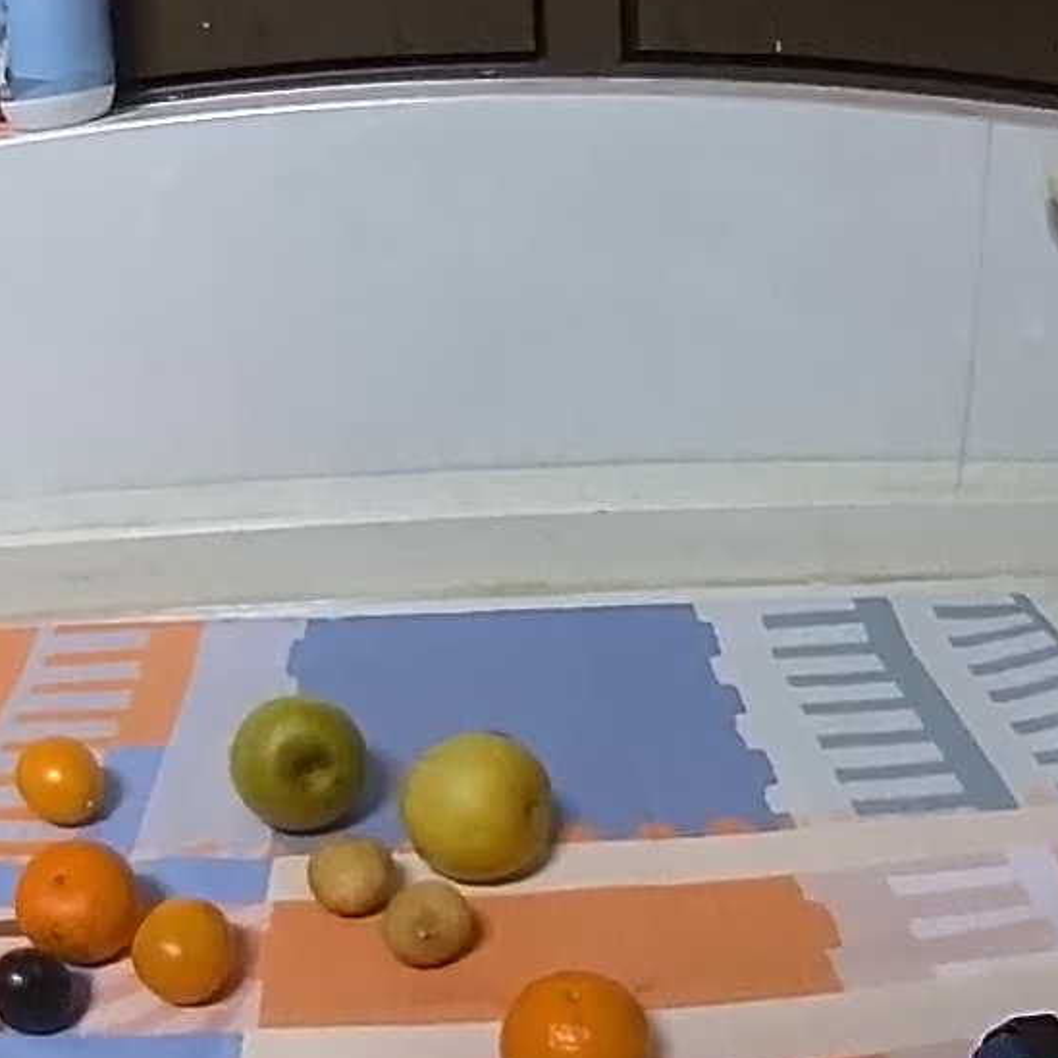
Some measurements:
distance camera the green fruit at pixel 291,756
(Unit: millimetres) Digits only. 405
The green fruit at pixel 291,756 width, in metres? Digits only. 0.049
